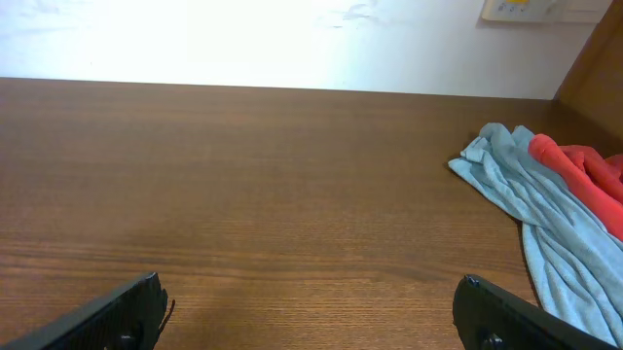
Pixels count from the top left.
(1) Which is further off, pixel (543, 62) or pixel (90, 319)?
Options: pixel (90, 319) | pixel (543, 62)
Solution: pixel (543, 62)
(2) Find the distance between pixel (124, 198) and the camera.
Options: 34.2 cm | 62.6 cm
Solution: 34.2 cm
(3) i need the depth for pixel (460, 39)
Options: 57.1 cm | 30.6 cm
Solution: 57.1 cm
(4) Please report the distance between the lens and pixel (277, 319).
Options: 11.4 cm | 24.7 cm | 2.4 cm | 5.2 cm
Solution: 24.7 cm
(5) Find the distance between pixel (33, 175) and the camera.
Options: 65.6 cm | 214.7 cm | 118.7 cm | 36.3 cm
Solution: 36.3 cm
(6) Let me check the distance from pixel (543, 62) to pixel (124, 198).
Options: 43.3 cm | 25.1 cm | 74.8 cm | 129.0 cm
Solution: 74.8 cm
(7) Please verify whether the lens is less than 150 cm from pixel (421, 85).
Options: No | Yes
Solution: Yes
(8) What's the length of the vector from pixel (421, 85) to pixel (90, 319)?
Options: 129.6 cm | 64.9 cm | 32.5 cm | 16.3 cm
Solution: 64.9 cm
